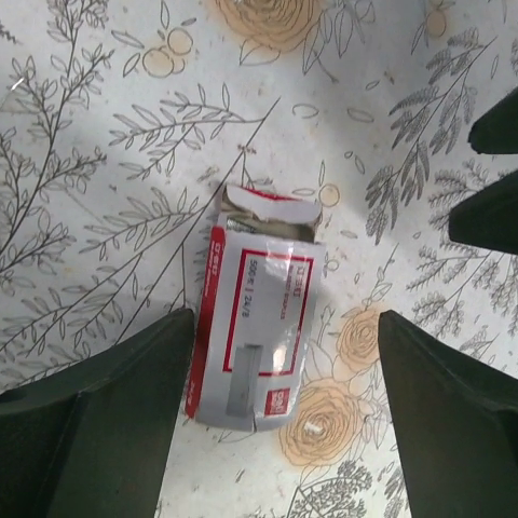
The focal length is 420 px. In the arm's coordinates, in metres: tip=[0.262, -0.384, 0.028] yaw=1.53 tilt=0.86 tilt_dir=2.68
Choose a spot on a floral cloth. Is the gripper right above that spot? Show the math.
Floral cloth: pixel (103, 118)
Where the gripper would land: (283, 316)
Gap right in the picture ≈ -0.056 m
Gap up in the picture ≈ 0.067 m
Picture right, in the arm's axes = (cos(yaw), sin(yaw)) = (cos(1.53), sin(1.53)) = (0.041, 0.999)
Picture up, in the arm's axes = (-sin(yaw), cos(yaw)) = (-0.999, 0.041)
Move = gap right * picture right + gap up * picture up = -0.056 * (0.041, 0.999) + 0.067 * (-0.999, 0.041) = (-0.069, -0.053) m
Goal = tip + move = (0.262, -0.384) + (-0.069, -0.053) = (0.193, -0.437) m
Distance to move = sqrt((-0.069)^2 + (-0.053)^2) = 0.087 m
Lined up (within 0.02 m)? 0.087 >= 0.02, so no
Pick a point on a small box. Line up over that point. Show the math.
Small box: pixel (266, 258)
Where the gripper would land: (283, 316)
Gap right in the picture ≈ -0.008 m
Gap up in the picture ≈ 0.022 m
Picture right, in the arm's axes = (cos(yaw), sin(yaw)) = (cos(1.53), sin(1.53)) = (0.041, 0.999)
Picture up, in the arm's axes = (-sin(yaw), cos(yaw)) = (-0.999, 0.041)
Move = gap right * picture right + gap up * picture up = -0.008 * (0.041, 0.999) + 0.022 * (-0.999, 0.041) = (-0.022, -0.007) m
Goal = tip + move = (0.262, -0.384) + (-0.022, -0.007) = (0.240, -0.391) m
Distance to move = sqrt((-0.022)^2 + (-0.007)^2) = 0.023 m
Lined up before moving (within 0.02 m)? 0.023 >= 0.02, so no
